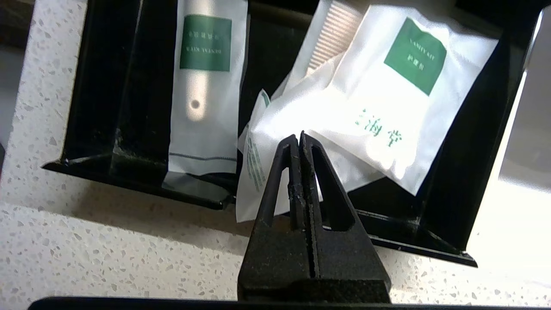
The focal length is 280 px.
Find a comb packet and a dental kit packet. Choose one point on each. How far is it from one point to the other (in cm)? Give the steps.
Comb packet: pixel (333, 34), depth ≈ 14.8 cm
Dental kit packet: pixel (204, 86), depth ≈ 15.4 cm
Difference in the image plane ≈ 7.5 cm
Depth difference = 15.4 − 14.8 = 0.6 cm
Distance = √(difference in the image plane² + depth difference²) = √(7.5² + 0.6²) = 7.5 cm
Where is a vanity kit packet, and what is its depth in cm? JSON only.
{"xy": [387, 94], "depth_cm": 14.3}
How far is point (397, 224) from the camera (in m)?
0.174
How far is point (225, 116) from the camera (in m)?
0.160
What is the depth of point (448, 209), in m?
0.156
